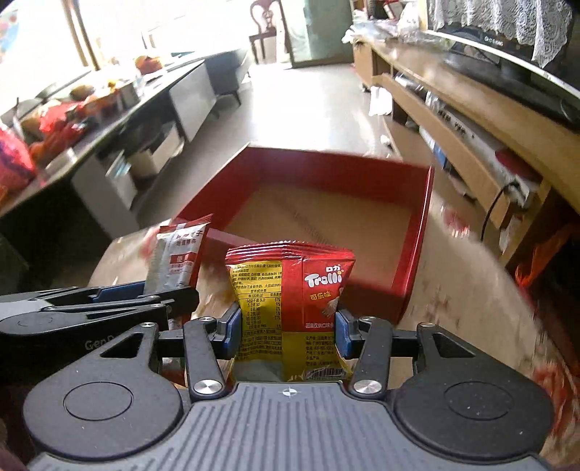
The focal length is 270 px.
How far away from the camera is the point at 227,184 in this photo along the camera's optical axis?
383 mm

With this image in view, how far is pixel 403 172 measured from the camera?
299 millimetres

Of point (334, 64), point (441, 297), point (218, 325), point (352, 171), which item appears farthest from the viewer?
point (334, 64)

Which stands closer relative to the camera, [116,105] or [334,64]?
[116,105]

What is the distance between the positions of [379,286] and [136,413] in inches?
7.48

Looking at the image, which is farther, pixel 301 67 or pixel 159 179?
pixel 301 67

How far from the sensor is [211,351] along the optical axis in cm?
7.4

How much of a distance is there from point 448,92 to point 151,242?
0.572 meters

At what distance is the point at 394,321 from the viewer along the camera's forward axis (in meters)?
0.224

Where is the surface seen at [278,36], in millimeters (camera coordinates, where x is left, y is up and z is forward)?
(124, 2241, 2263)

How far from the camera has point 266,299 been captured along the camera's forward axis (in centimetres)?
12.2

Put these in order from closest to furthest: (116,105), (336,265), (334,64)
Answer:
(336,265), (116,105), (334,64)

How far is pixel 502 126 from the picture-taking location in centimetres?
26.3

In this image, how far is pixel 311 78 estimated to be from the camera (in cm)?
181.3

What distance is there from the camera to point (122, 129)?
63.2 centimetres

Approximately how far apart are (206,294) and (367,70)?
1.343 m

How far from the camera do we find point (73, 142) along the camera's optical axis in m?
0.608

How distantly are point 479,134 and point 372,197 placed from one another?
0.859ft

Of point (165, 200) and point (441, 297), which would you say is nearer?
point (441, 297)

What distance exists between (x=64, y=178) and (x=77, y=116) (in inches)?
20.78

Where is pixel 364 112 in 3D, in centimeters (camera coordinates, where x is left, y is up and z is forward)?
(-37.6, 67.1, 121.6)

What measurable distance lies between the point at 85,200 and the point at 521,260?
0.874 metres

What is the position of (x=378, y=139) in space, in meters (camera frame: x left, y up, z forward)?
(-0.361, 0.431, 1.005)
